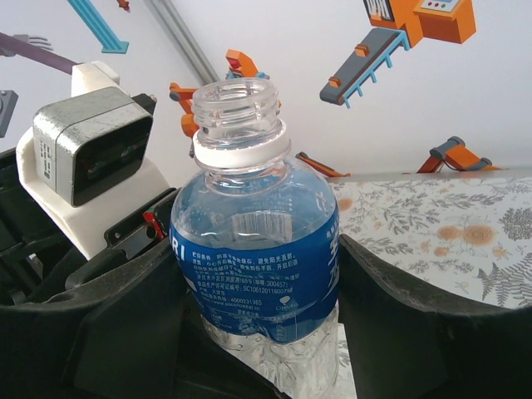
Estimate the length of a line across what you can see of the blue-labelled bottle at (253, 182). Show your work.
Physical size: about 10.9 cm
Edge pixels: (252, 78), (256, 370)
Size in pixels = sqrt((256 - 252)^2 + (370 - 78)^2) = 292 px
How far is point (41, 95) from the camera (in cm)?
54.5
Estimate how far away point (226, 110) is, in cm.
9.8
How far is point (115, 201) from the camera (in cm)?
16.0
